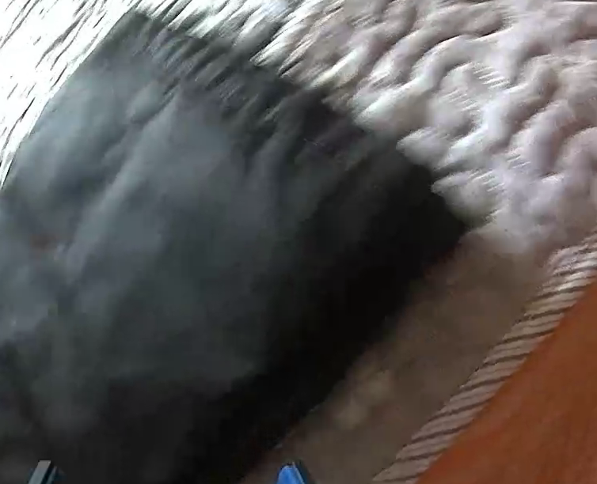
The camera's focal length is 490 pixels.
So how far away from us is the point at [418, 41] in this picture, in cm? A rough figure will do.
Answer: Roughly 19 centimetres.
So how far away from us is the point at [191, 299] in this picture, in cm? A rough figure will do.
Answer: Roughly 17 centimetres.
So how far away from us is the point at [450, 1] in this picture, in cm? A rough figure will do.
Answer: Roughly 19 centimetres.
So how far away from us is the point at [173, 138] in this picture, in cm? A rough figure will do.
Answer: Roughly 20 centimetres.
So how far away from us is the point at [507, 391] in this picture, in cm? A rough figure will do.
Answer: Roughly 13 centimetres.
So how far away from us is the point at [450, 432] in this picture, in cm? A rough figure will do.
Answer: Roughly 13 centimetres.
